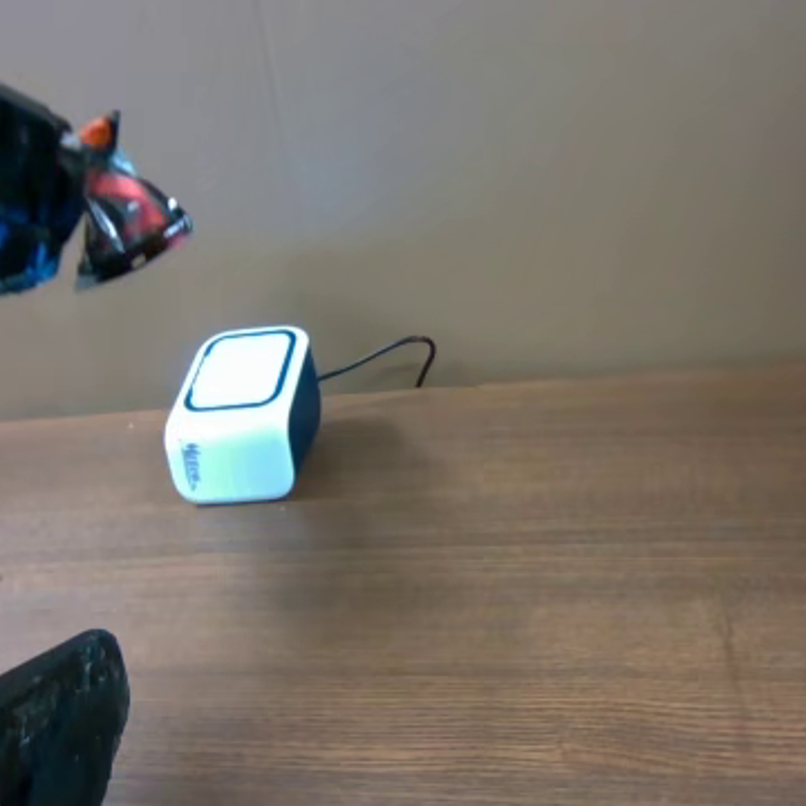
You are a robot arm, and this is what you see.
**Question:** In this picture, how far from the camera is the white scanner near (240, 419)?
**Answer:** 0.490 metres

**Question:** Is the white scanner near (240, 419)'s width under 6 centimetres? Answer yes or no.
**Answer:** No

